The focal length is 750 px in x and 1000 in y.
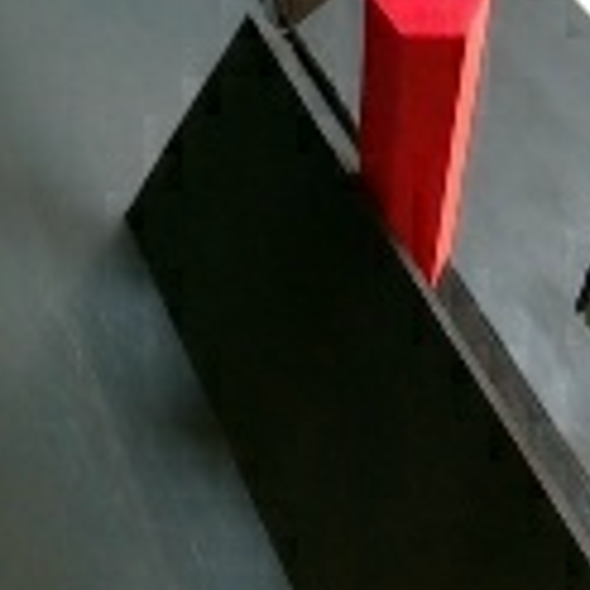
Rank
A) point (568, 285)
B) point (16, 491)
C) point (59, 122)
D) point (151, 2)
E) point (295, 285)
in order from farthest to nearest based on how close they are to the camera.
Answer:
point (568, 285) → point (151, 2) → point (59, 122) → point (295, 285) → point (16, 491)

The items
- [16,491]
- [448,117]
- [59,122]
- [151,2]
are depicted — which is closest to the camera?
[16,491]

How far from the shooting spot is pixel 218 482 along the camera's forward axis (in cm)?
15.1

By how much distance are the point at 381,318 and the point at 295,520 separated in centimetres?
3.4

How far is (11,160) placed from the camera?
168 millimetres

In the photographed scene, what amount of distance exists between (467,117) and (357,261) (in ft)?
0.100

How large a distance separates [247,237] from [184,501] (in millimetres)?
46

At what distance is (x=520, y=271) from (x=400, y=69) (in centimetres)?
28.0

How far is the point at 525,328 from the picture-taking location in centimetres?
37.4

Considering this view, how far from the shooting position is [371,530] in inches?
5.49

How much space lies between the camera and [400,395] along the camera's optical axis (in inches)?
5.47

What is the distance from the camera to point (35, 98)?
0.631 ft

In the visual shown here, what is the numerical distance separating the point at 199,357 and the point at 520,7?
1.314 ft

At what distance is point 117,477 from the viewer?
5.22 inches

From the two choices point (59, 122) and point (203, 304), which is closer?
point (203, 304)

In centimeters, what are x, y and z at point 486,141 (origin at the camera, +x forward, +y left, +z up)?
(43.4, -11.4, 6.8)

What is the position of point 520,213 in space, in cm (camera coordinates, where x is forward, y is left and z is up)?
(40.9, -12.7, 3.4)

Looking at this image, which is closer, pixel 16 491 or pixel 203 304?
pixel 16 491

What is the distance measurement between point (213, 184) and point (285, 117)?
0.021 m

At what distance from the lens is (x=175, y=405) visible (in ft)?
0.516

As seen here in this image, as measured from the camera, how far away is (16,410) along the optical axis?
12.6 centimetres

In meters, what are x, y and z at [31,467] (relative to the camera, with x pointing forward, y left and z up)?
(0.121, 0.040, -0.020)

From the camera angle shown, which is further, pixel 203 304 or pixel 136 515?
pixel 203 304
